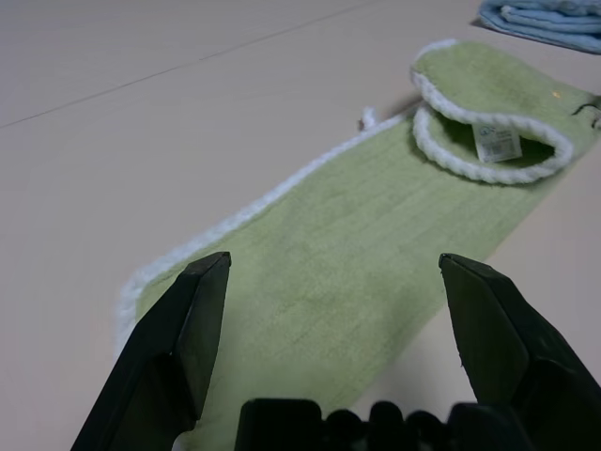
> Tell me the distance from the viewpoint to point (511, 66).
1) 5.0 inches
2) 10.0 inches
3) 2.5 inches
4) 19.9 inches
2)
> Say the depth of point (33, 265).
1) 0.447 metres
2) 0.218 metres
2)
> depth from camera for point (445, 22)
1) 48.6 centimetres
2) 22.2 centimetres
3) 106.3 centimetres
1)
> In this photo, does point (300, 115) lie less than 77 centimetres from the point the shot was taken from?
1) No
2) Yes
2)
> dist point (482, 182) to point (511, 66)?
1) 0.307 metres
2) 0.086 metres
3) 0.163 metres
2)
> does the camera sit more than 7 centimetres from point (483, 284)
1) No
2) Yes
2)
